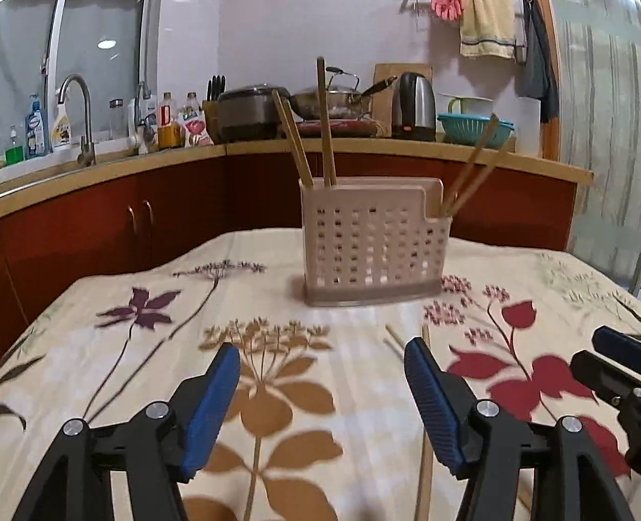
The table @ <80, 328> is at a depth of 12.6 in.
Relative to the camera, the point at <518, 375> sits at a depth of 9.8 in.
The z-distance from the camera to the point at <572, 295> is 14.9 in.
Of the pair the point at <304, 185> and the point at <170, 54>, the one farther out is the point at <170, 54>.
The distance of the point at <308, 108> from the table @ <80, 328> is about 39.4 in.
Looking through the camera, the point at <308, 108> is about 40.9 in away.
